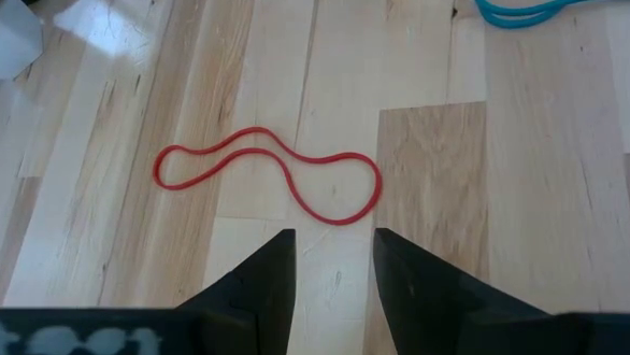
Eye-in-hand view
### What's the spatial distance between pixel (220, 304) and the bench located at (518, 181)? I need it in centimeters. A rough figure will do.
13 cm.

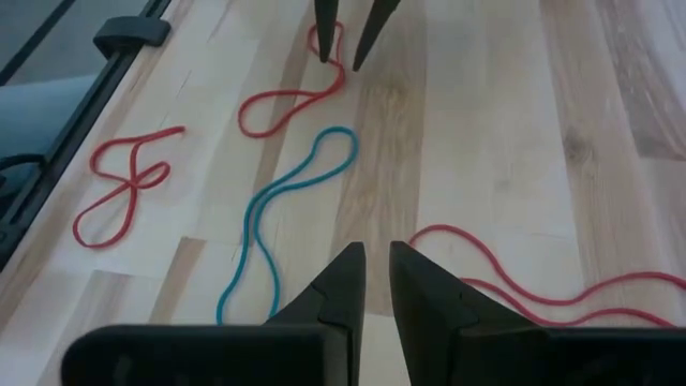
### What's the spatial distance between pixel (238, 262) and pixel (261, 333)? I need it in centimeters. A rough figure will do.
17 cm.

